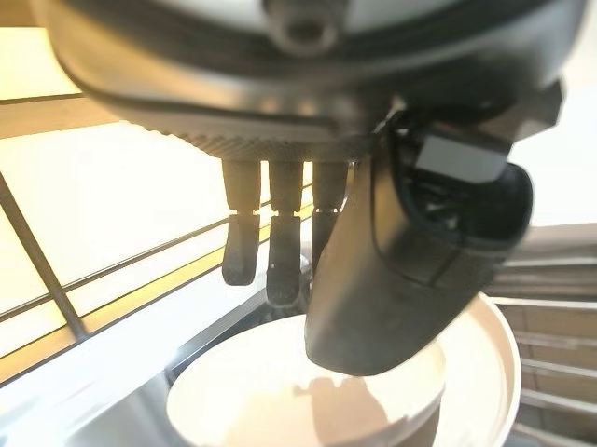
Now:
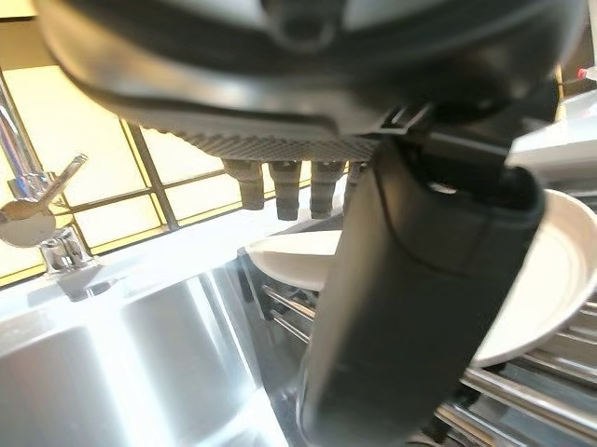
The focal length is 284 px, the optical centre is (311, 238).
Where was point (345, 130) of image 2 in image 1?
on the gripper
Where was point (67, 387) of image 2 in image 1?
out of view
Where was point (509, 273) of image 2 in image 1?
on the gripper
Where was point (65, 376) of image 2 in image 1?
out of view
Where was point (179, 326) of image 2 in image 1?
out of view
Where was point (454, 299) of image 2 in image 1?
on the gripper
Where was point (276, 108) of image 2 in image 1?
on the gripper
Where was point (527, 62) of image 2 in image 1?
on the gripper
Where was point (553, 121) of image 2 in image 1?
on the gripper
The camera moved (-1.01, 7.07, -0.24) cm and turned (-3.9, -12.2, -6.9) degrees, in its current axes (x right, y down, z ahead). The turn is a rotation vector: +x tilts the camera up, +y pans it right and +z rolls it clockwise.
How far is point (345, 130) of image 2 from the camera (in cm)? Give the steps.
Same point in image 1: it moves with the camera, so can't triangulate
Depth ≈ 6.0 cm
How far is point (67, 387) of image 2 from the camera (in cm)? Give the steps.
Same point in image 1: out of view, so can't triangulate
Depth ≈ 26.8 cm
